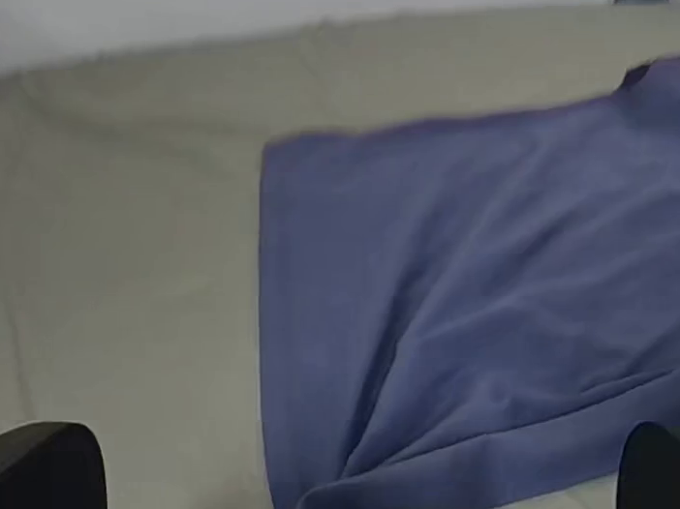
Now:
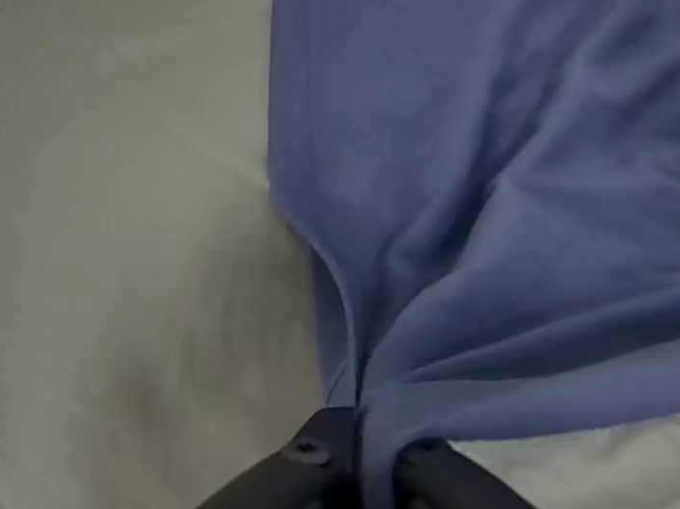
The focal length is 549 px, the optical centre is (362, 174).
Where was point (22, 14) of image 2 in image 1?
[93, 270]
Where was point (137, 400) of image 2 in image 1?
[189, 487]
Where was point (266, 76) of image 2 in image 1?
[258, 297]
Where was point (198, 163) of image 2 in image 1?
[219, 354]
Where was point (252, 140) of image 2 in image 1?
[251, 337]
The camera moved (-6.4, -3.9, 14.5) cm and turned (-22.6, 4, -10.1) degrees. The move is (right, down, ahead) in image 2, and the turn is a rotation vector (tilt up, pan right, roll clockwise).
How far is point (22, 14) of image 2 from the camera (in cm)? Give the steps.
Match in image 1: (93, 270)
Lens distortion: too large to triangulate
Depth ~ 29.2 cm
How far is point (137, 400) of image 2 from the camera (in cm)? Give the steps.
Match in image 1: (189, 487)
Lens distortion: too large to triangulate
Depth ~ 18.0 cm
